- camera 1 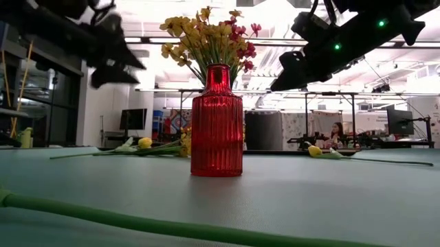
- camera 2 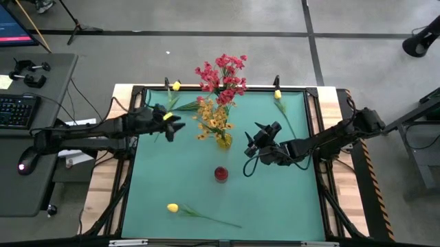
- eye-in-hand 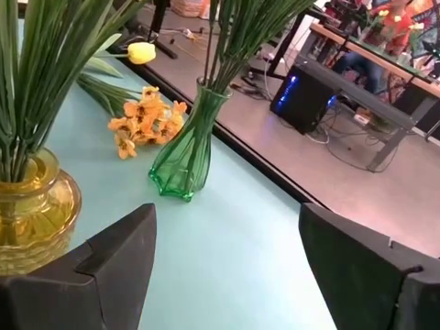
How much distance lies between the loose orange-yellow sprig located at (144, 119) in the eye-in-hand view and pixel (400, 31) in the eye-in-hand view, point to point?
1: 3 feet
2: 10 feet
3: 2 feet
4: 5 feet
2
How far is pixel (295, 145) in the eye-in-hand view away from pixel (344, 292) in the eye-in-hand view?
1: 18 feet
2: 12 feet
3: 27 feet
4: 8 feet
4
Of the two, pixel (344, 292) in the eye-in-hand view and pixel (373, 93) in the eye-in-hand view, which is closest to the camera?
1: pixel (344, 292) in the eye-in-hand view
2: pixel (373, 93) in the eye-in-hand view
1
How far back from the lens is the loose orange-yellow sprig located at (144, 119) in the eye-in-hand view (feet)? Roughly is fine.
1 foot
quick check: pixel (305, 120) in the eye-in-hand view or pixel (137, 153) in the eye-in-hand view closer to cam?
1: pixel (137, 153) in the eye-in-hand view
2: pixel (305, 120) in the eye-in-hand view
1
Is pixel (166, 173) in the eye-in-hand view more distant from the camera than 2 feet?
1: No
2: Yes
1
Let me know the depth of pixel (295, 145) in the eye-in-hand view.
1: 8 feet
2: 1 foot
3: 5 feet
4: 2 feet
1
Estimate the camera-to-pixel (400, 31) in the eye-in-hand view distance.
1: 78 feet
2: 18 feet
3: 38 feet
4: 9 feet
4
